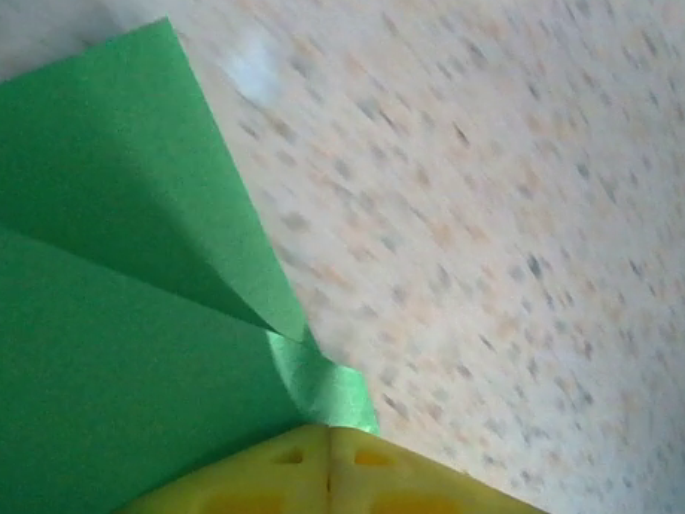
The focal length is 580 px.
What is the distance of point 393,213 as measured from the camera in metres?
0.101

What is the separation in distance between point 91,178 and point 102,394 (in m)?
0.025

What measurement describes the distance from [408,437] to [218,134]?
2.54 inches

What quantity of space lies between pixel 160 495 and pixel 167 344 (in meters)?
0.018

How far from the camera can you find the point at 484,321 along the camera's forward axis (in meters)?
0.116

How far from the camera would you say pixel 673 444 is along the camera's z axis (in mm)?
165

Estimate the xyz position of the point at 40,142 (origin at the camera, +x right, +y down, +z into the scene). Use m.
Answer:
(-0.033, -0.013, 0.062)

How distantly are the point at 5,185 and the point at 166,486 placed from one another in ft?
0.134

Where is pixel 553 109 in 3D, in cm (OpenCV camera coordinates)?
(4.5, -3.1, 12.4)

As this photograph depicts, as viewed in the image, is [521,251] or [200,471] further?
[521,251]

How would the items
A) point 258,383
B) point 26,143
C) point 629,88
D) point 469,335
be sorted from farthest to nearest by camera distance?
point 629,88
point 469,335
point 258,383
point 26,143

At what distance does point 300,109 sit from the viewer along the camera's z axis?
0.291ft

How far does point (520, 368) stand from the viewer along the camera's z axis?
12.4 centimetres

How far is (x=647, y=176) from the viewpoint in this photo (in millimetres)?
146

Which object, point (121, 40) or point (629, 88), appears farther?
point (629, 88)

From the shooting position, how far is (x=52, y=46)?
6.8 centimetres

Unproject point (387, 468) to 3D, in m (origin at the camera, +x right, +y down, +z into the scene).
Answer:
(0.006, 0.028, 0.078)

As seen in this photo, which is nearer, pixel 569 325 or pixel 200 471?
pixel 200 471

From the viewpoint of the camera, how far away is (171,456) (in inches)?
2.86

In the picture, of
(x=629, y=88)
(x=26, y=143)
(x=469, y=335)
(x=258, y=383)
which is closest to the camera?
(x=26, y=143)

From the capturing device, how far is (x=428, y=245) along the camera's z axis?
10.6 cm

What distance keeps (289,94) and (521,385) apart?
79mm
